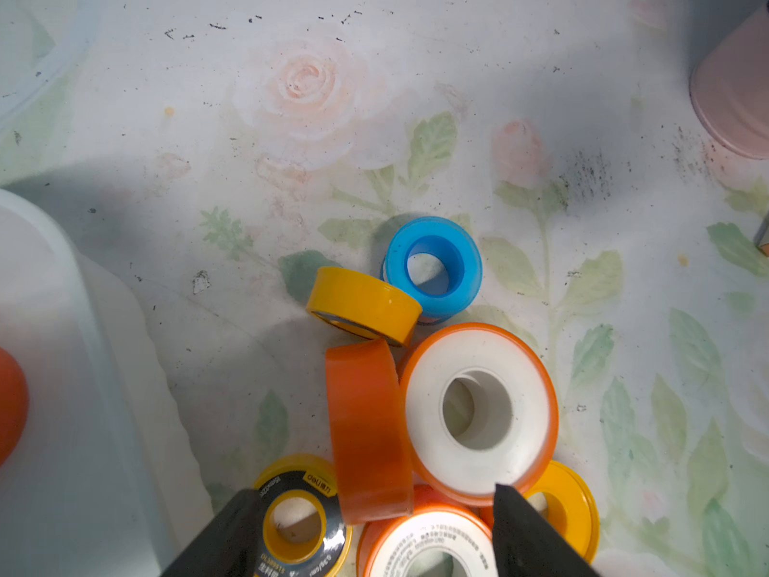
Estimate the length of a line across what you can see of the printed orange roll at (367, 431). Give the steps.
True size ≈ 2.9 cm
Edge pixels: (331, 437), (405, 426)
Apparent size = √((405 - 331)² + (437 - 426)²) = 75 px
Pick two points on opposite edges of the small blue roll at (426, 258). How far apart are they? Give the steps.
True size ≈ 5.4 cm
Edge pixels: (401, 227), (466, 307)
Apparent size = √((466 - 401)² + (307 - 227)²) = 103 px
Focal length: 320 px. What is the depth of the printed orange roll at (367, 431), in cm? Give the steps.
Distance from the camera = focal length × true size / apparent size = 320 × 2.9 / 75 = 12.4 cm
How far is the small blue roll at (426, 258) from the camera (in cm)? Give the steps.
Distance from the camera = focal length × true size / apparent size = 320 × 5.4 / 103 = 16.8 cm
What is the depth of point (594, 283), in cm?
21.0
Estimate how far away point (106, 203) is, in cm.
18.5
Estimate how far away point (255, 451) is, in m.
0.171
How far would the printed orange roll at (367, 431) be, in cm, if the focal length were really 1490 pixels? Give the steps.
Distance from the camera = focal length × true size / apparent size = 1490 × 2.9 / 75 = 57.6 cm
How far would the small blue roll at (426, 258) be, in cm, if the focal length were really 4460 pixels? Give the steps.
Distance from the camera = focal length × true size / apparent size = 4460 × 5.4 / 103 = 233.8 cm
